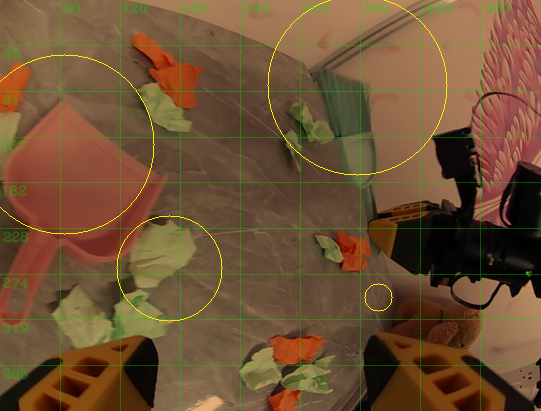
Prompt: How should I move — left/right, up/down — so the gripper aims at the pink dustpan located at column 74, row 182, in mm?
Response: 174mm to the left, then 9mm up

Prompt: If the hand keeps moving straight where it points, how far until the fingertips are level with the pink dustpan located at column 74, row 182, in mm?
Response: 145mm

